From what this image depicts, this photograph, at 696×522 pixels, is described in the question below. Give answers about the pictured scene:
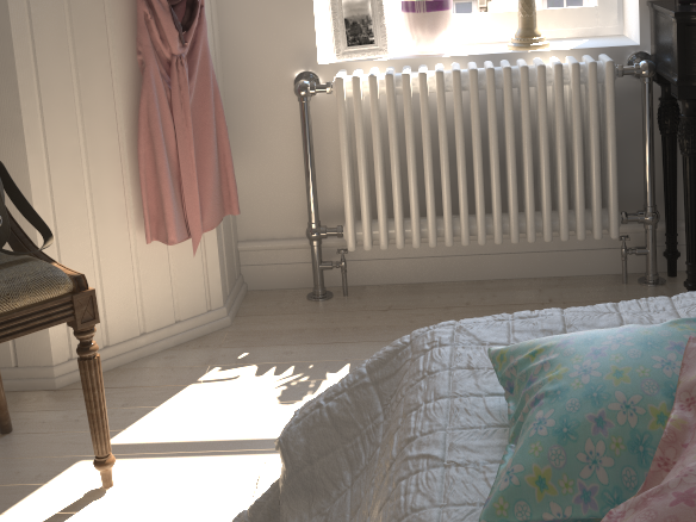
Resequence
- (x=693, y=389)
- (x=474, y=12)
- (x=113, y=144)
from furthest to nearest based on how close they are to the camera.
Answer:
1. (x=474, y=12)
2. (x=113, y=144)
3. (x=693, y=389)

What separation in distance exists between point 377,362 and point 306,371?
109 cm

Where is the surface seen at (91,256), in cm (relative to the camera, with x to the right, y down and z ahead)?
(-66, -1, 275)

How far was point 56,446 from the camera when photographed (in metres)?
2.46

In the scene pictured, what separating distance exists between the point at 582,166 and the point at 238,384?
1.13 meters

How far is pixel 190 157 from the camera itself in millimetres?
2803

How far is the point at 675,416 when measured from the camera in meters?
1.03

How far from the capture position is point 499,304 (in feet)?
10.0

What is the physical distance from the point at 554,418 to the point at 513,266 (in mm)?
2152

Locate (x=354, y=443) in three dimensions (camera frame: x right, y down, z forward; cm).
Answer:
(1, 26, 160)

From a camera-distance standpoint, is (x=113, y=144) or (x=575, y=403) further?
(x=113, y=144)

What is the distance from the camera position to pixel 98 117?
8.77ft

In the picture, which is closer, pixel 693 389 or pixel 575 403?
pixel 693 389

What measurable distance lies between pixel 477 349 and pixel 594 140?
1576 millimetres

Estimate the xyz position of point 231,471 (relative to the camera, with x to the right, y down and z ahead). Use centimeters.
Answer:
(-24, 43, 229)

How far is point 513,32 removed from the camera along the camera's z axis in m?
3.28

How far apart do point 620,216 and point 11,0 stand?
1.77 metres

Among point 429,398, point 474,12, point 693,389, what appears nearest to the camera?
point 693,389

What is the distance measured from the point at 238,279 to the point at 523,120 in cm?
100

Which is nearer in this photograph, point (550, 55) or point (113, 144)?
point (113, 144)

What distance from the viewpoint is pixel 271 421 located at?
98.1 inches

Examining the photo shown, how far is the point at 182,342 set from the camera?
297 cm

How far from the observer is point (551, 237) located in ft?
9.99
